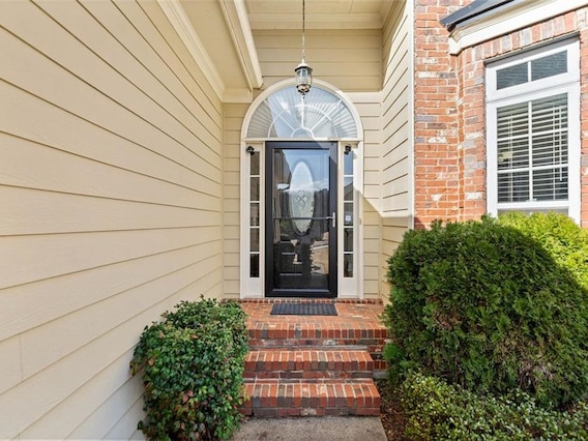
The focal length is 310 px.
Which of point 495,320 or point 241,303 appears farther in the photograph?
point 241,303

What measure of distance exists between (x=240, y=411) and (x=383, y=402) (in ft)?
3.95

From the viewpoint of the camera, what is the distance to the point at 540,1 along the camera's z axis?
250cm

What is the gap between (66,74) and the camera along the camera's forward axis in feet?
4.55

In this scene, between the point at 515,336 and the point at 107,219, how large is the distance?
2.60m

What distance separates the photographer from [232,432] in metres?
2.12

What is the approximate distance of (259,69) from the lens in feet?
12.3

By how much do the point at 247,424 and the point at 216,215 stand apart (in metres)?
2.30

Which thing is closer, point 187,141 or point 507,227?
point 507,227

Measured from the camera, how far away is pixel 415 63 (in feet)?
10.0

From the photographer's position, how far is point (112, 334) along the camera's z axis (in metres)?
1.68

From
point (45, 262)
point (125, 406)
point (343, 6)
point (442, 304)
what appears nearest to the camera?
point (45, 262)

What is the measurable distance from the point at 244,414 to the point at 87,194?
6.66 ft

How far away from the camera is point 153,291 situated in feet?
7.02

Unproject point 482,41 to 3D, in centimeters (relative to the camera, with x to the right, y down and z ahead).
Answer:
(177, -167, 282)

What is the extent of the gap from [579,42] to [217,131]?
3623mm

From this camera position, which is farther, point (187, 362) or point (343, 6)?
point (343, 6)

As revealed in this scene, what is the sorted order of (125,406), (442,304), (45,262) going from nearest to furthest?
(45,262) < (125,406) < (442,304)

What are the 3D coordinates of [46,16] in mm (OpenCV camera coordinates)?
(-1007, -832, 1278)

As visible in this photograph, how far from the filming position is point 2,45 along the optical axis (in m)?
1.10

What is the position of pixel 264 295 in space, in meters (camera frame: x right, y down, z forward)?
(-0.39, 1.00, 4.11)

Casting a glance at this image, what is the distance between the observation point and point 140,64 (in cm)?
201

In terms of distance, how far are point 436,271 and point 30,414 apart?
2.32m
